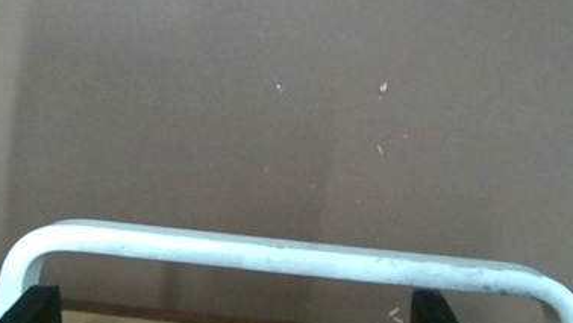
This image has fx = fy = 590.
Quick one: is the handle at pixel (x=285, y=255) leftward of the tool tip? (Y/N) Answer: N.
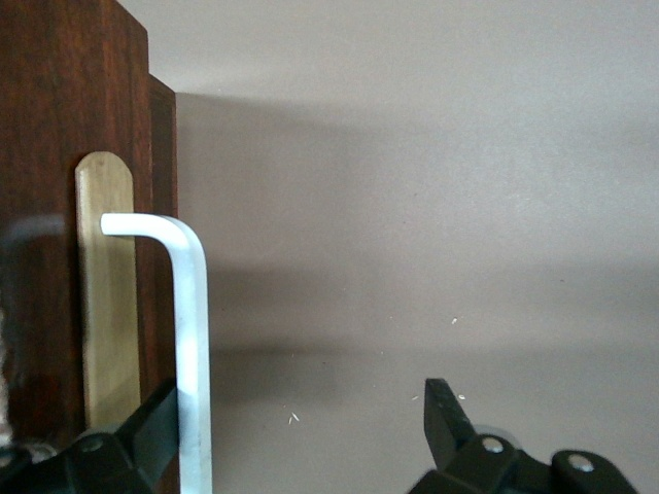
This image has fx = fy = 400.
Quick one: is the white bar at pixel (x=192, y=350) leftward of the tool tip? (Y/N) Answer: Y.
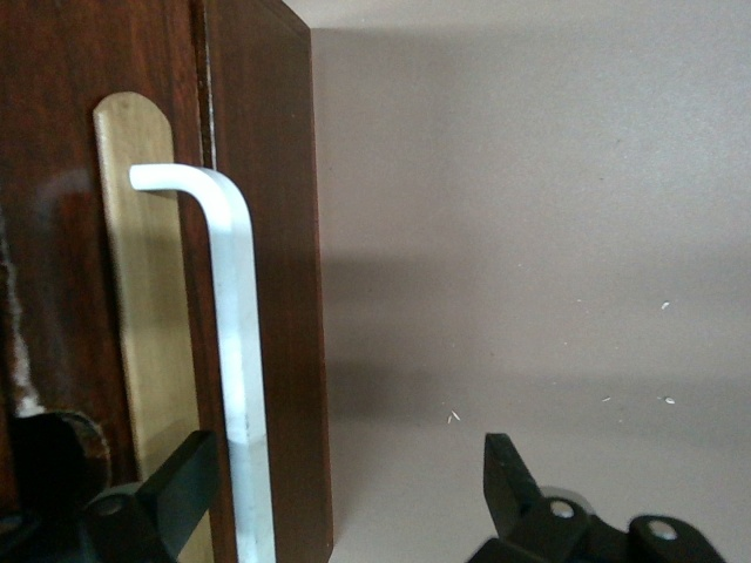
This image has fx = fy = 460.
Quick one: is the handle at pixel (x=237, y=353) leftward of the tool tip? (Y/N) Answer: Y.
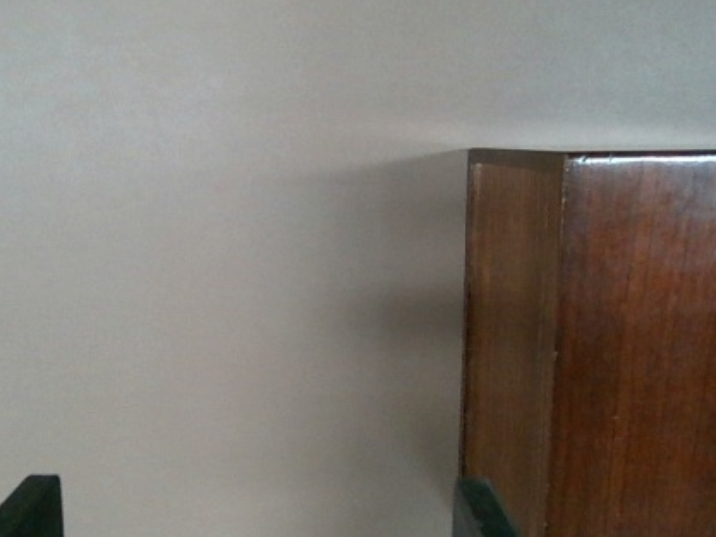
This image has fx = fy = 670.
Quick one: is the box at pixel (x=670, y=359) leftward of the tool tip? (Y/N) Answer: N.
